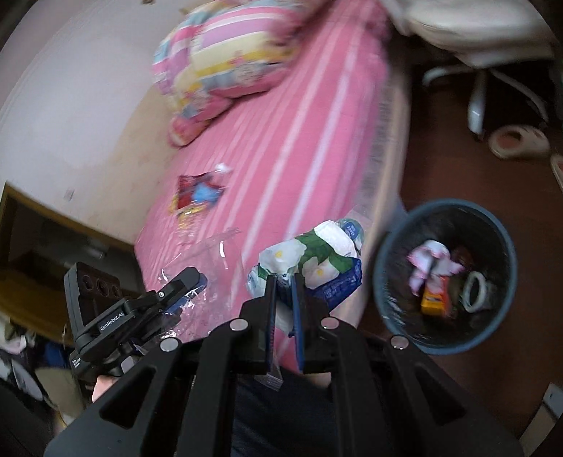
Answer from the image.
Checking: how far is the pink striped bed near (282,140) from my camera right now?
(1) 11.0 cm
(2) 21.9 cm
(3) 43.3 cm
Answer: 3
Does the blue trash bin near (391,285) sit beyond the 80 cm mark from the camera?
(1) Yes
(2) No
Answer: 2
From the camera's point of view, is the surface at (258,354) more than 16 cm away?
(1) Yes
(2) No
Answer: 2
